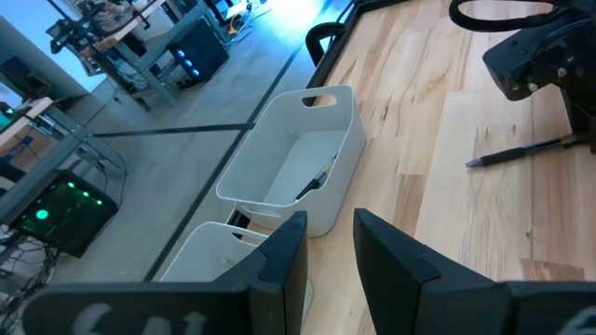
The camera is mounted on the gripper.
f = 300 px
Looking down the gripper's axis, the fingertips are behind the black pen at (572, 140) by 19.5 cm.
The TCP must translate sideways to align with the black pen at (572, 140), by 26.0 cm to the right.
